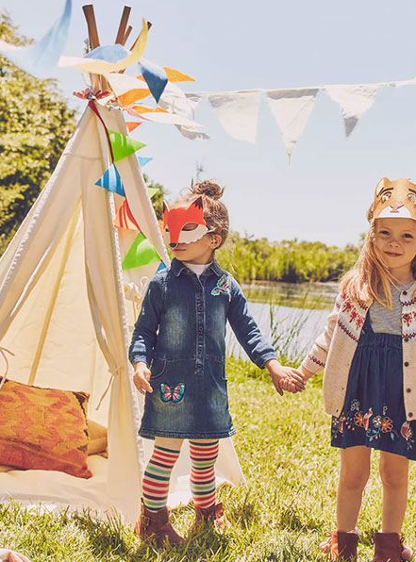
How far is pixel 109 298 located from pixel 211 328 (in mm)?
582

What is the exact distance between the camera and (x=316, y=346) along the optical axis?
2.41 m

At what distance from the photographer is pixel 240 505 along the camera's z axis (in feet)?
9.07

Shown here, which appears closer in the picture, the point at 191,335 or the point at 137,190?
the point at 191,335

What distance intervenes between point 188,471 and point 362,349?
1425mm

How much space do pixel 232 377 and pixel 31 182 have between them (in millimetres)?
10693

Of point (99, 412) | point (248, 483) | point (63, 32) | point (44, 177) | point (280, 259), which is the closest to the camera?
point (63, 32)

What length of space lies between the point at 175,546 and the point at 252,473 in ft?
3.51

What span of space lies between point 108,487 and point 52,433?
733 millimetres

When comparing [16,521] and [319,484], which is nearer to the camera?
[16,521]

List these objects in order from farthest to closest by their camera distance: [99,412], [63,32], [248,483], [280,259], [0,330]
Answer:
[280,259] > [99,412] > [248,483] > [0,330] > [63,32]

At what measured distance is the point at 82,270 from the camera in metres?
3.56

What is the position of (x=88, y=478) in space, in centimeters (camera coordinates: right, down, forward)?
(-65, 107, 312)

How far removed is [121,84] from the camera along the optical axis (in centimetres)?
254

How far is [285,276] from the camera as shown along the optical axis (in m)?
11.6

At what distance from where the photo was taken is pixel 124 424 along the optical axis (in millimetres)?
2620

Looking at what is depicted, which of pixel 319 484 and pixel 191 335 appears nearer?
pixel 191 335

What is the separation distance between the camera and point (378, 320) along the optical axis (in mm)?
2225

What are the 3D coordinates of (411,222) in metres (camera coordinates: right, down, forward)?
(0.79, -0.23, 2.22)

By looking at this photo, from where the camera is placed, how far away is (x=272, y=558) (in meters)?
2.30

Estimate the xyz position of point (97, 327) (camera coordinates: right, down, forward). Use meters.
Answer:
(-0.52, 0.22, 2.68)

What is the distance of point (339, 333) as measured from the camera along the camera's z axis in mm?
2259

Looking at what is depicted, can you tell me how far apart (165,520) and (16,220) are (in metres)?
14.6
